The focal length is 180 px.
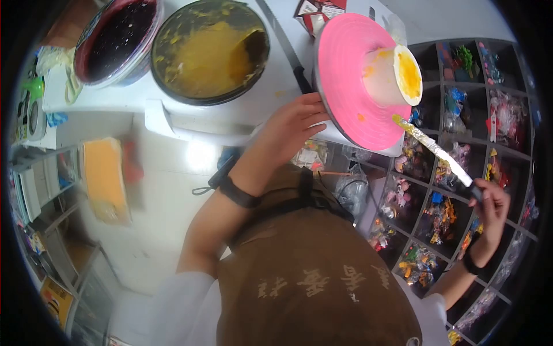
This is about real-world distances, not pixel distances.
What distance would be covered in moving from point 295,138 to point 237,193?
0.431ft

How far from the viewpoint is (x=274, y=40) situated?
0.329 meters

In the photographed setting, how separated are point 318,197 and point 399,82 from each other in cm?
27.4

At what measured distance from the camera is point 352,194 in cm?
109.7

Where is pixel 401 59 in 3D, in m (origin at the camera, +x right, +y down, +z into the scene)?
(0.208, -0.179, 0.199)

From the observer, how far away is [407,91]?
0.713 ft

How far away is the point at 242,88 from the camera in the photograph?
20.4 cm

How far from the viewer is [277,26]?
1.039 ft

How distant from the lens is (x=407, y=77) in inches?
8.34

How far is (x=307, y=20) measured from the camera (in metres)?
0.300

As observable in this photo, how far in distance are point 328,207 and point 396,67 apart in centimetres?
28.8

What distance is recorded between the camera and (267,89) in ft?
1.161

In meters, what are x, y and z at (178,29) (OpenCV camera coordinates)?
(-0.133, -0.184, 0.157)

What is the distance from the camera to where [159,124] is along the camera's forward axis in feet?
0.985

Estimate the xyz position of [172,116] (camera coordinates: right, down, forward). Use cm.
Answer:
(-23.5, -11.3, 33.8)
